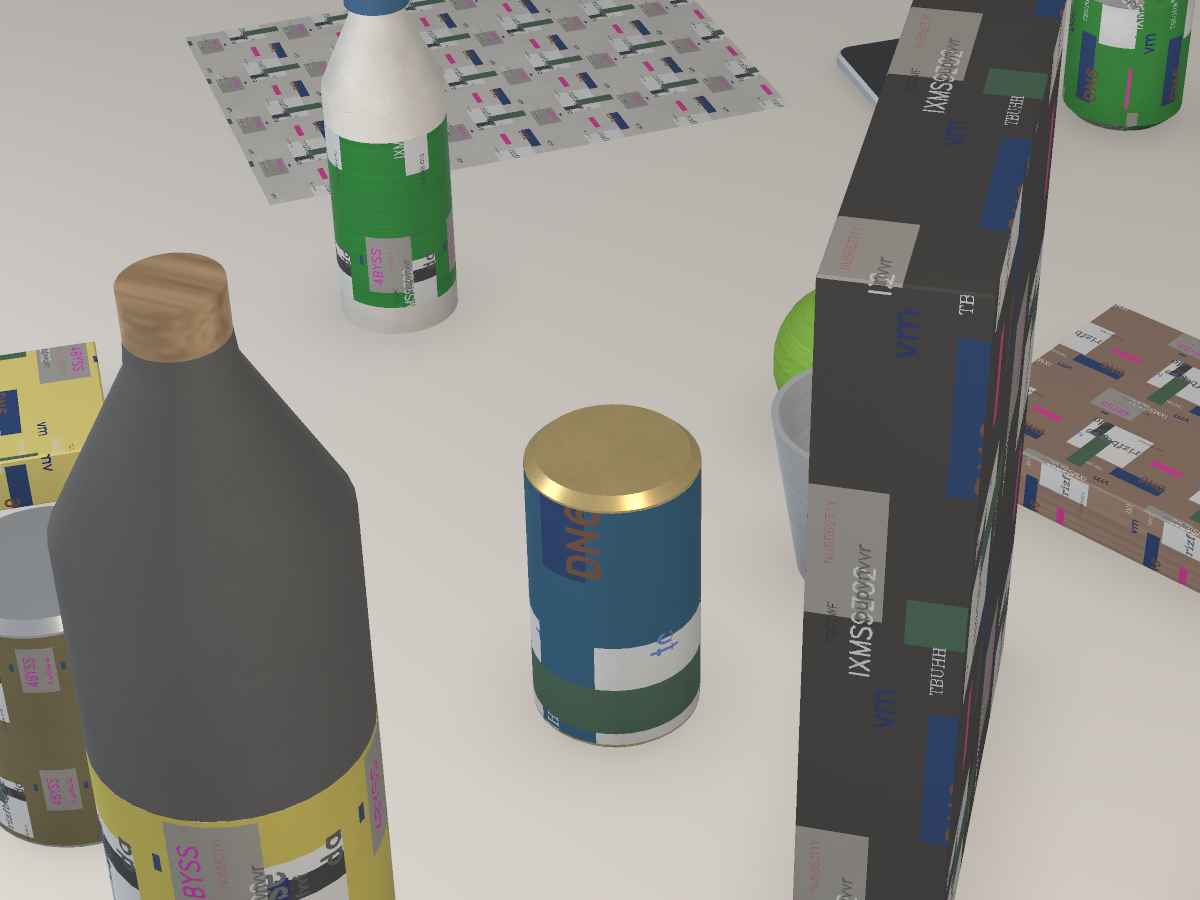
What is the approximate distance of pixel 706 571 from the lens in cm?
106.1

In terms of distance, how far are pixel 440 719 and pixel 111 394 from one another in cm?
33.5

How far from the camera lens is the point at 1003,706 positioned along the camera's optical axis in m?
0.988

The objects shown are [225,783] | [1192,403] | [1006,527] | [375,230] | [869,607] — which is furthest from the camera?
[375,230]

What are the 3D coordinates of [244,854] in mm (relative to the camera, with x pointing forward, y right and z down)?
(732, -104, 118)

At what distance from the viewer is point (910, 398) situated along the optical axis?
72.0 centimetres

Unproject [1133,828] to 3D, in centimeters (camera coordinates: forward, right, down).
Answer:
(93.2, 19.8, 14.1)

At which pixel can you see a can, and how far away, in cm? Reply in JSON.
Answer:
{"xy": [614, 573], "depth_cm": 91.8}

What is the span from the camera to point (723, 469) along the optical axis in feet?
3.674

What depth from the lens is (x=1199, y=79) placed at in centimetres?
141.3

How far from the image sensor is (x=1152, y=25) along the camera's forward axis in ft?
4.340

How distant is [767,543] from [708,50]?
0.465 m

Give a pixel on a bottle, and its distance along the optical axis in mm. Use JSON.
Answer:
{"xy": [217, 620], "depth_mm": 681}

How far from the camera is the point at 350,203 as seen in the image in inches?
46.40

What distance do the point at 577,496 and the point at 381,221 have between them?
315 mm

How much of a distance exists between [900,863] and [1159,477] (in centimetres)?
29.9

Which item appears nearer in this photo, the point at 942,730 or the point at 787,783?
the point at 942,730

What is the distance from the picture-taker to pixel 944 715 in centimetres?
78.6

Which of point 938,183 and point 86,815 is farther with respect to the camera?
point 86,815
